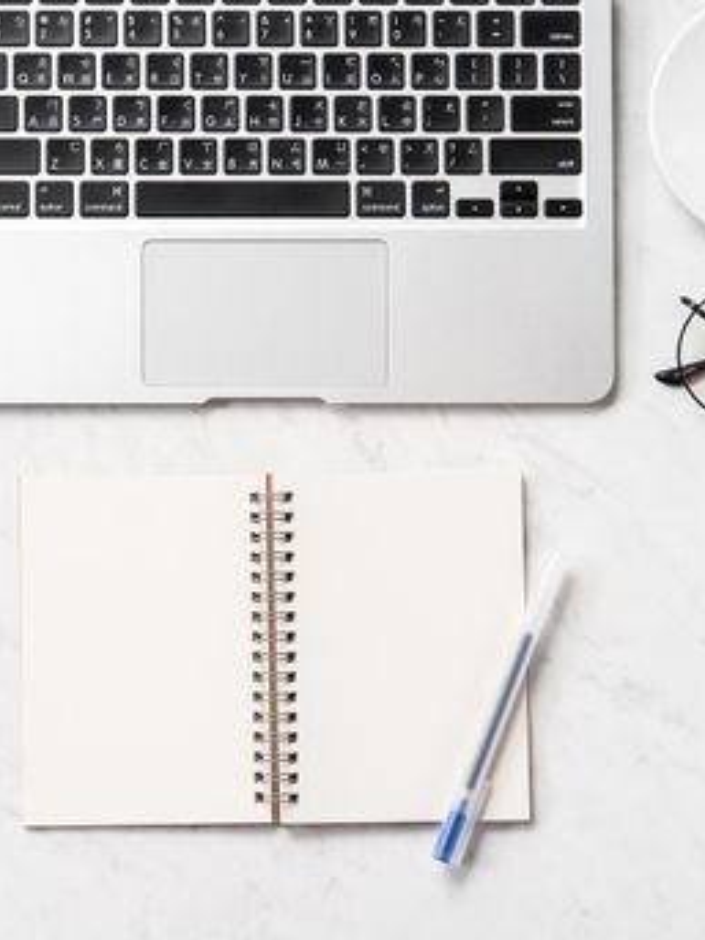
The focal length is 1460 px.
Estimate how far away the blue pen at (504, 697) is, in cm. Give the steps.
Opposite edges: (562, 564), (442, 867)
Physical span across the line of sight ≈ 19.0 cm
Apparent span = √((562 − 442)² + (867 − 564)²) = 326 px
Depth = focal length × physical span ÷ apparent span = 1460 × 19.0 ÷ 326 = 85.1 cm
